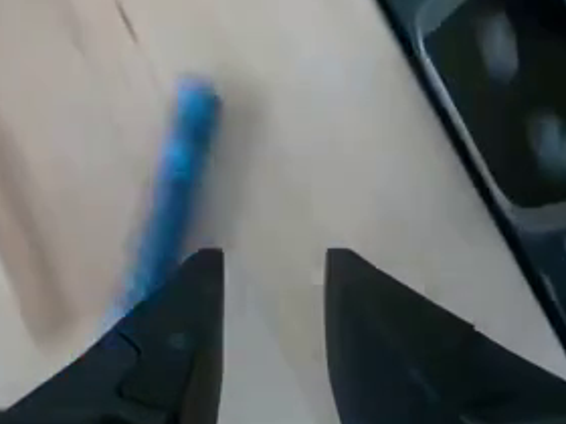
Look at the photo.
> How far is the point at <96, 233> from me, looking through this camera (cm)?
12.7
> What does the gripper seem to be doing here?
It seems to be reaching down to pick up a blue stick from a pale surface.
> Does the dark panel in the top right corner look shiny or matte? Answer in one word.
Shiny
> Who's farther from the camera here, the point at <104, 362> or the point at <195, 128>?
point at <195, 128>
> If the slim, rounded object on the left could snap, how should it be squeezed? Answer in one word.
Gently
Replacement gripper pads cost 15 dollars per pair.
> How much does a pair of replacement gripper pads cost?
A pair of replacement gripper pads costs 15 dollars.
> So how far away from us is the point at <87, 53> in this picture (cm)?
13.0
> What's the camera's distance to the blue crayon at <170, 194> (cm)?
12.4
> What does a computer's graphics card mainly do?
It mainly works out the images that are shown on the screen.
